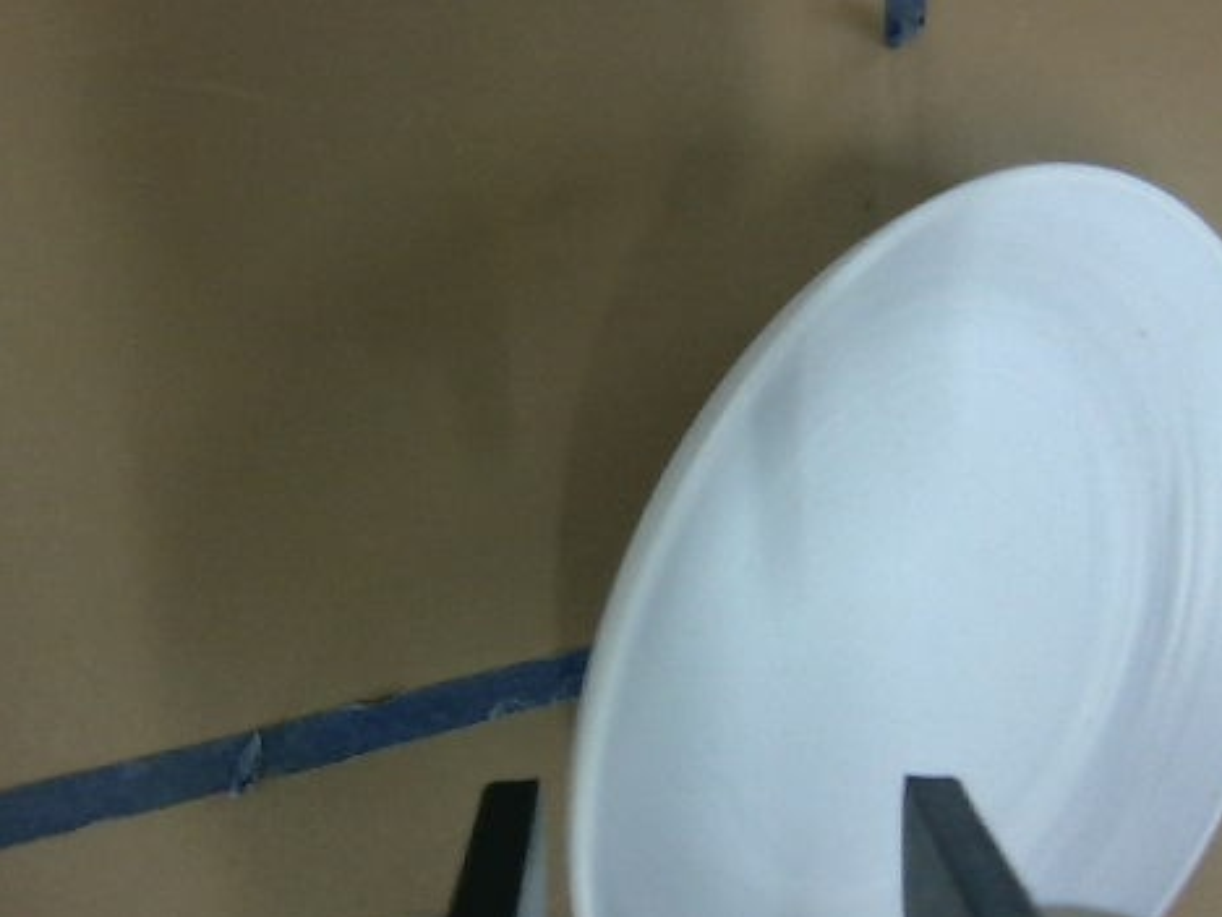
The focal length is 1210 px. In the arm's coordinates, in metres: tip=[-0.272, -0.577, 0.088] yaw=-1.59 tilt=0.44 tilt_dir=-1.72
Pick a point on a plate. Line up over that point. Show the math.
Plate: pixel (970, 529)
Where the gripper would land: (506, 644)
Error right in the image ≈ 0.112 m
Error up in the image ≈ 0.009 m
Image right, in the arm's axes = (cos(yaw), sin(yaw)) = (cos(-1.59), sin(-1.59)) = (-0.019, -1.000)
Image up, in the arm's axes = (-sin(yaw), cos(yaw)) = (1.000, -0.019)
Move = error right × image right + error up × image up = 0.112 × (-0.019, -1.000) + 0.009 × (1.000, -0.019) = (0.007, -0.112) m
Target = tip + move = (-0.272, -0.577) + (0.007, -0.112) = (-0.265, -0.689) m
Length of the move = √(0.007² + (-0.112)²) = 0.112 m
Already lined up (within 0.02 m)? 0.112 ≥ 0.02, so no
